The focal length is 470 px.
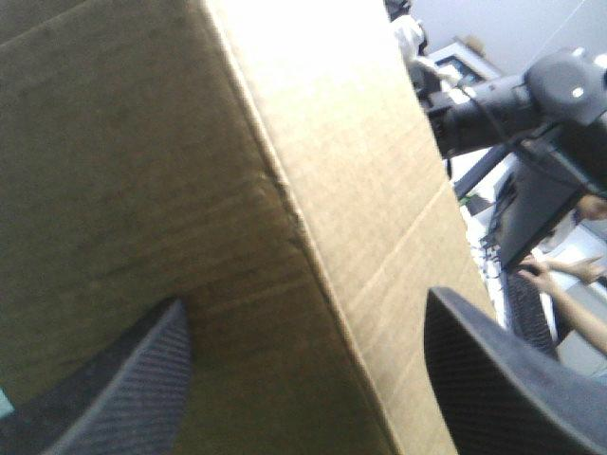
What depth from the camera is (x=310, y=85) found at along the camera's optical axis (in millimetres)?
130

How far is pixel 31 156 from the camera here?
0.371 ft

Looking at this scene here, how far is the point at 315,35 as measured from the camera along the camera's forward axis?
14.1 cm

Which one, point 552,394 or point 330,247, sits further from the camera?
point 330,247

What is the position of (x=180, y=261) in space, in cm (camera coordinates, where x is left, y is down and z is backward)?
(2.9, 1.4, -11.3)

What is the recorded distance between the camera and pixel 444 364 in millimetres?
106

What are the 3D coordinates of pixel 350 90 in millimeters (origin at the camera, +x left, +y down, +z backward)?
(-17, -37, -154)

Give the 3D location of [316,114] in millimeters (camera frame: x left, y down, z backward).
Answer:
(-5, -25, -129)

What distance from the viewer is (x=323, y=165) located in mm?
125

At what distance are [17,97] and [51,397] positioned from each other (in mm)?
70

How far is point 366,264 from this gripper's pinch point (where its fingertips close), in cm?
2.5

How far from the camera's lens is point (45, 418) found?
7.0 centimetres

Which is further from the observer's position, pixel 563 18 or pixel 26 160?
pixel 563 18

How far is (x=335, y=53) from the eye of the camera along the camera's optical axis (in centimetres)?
15.1

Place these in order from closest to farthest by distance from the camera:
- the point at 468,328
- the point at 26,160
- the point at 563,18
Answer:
the point at 468,328, the point at 26,160, the point at 563,18

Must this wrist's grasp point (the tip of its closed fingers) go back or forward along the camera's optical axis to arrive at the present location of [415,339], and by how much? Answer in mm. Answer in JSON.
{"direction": "forward", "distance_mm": 27}

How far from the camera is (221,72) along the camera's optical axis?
0.325 ft

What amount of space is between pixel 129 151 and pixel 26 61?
1.19 inches

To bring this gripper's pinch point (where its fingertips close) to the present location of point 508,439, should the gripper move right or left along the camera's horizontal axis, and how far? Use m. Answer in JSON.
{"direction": "right", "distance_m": 0.032}

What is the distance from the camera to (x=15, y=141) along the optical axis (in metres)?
0.11

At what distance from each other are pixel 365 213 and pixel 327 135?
0.03 meters

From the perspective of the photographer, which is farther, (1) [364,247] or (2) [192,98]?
(1) [364,247]

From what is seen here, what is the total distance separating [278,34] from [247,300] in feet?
0.22

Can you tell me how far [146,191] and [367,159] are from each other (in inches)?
2.86

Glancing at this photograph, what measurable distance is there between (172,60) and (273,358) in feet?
0.24

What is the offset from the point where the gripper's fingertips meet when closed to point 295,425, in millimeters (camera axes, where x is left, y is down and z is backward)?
(3, 26, -2)

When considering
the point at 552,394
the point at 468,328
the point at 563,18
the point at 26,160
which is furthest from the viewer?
the point at 563,18
